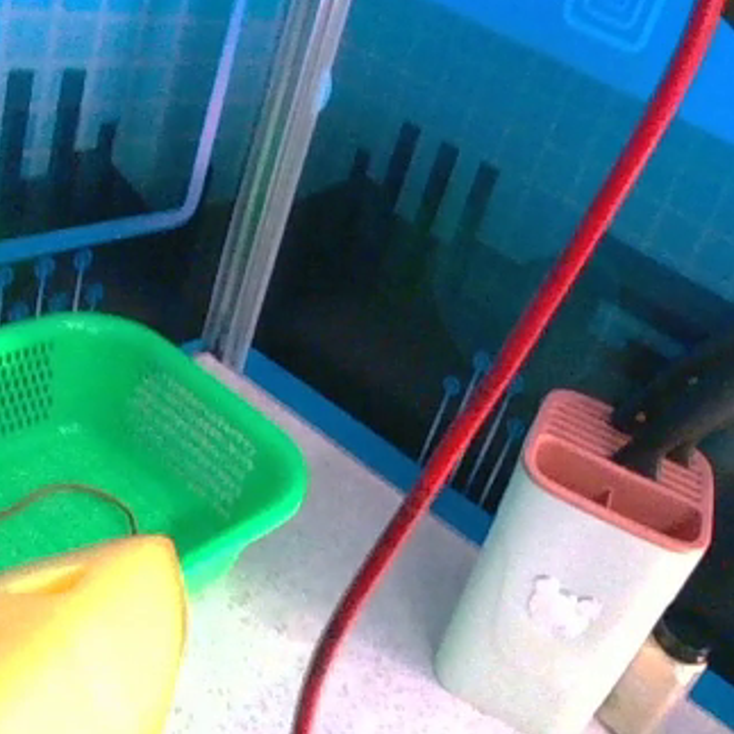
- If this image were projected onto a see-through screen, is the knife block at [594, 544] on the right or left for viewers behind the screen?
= left
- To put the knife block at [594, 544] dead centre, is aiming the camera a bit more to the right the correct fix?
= yes
